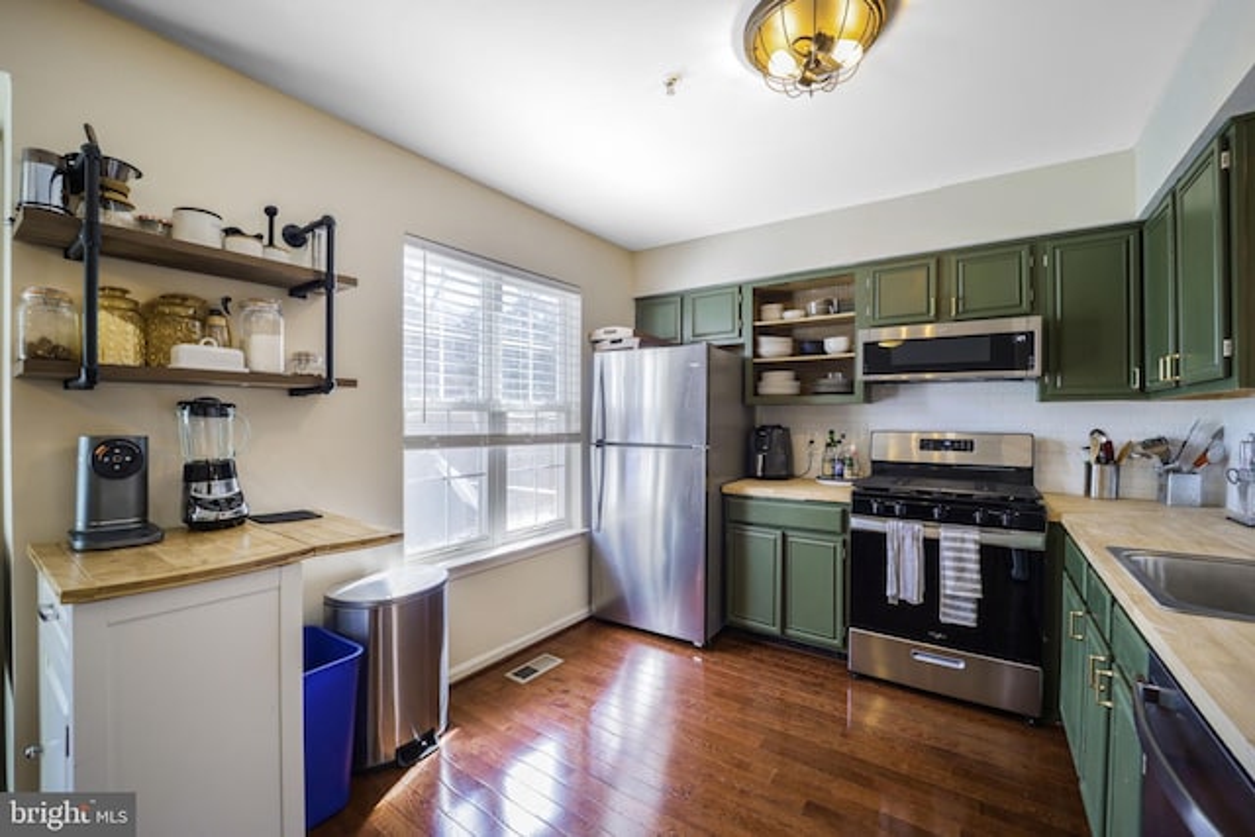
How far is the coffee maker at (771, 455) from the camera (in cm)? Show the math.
Edges: (771, 424), (771, 479)
True span ~ 35.9 cm
Span in pixels = 479 - 424 = 55 px
Focal length ~ 540 px
Distance from the camera = focal length * true span / span in pixels = 540 * 35.9 / 55 = 352.5 cm
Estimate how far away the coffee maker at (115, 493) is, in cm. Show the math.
Edges: (115, 434), (115, 548)
True span ~ 31.9 cm
Span in pixels = 548 - 434 = 114 px
Distance from the camera = focal length * true span / span in pixels = 540 * 31.9 / 114 = 151.1 cm
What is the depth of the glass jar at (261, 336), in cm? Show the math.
Edges: (261, 300), (261, 372)
True span ~ 25.1 cm
Span in pixels = 372 - 300 = 72 px
Distance from the camera = focal length * true span / span in pixels = 540 * 25.1 / 72 = 188.2 cm
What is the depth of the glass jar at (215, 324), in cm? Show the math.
Edges: (217, 308), (217, 346)
True span ~ 12.4 cm
Span in pixels = 346 - 308 = 38 px
Distance from the camera = focal length * true span / span in pixels = 540 * 12.4 / 38 = 176.2 cm
